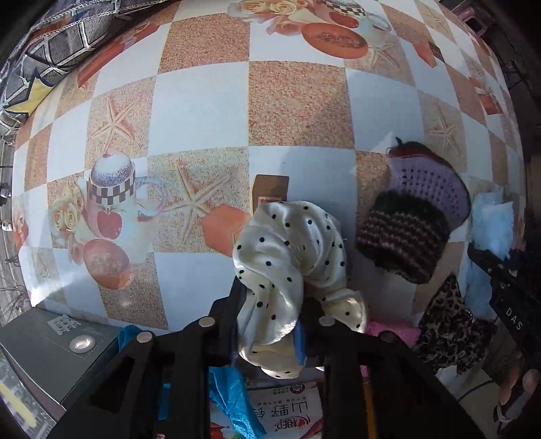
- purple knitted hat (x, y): column 429, row 182
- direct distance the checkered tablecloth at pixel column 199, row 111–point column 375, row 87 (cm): 12.1
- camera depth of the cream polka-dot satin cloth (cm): 9.7
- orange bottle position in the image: no orange bottle visible
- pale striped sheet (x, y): no pale striped sheet in this image
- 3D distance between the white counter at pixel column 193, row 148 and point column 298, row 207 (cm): not in view
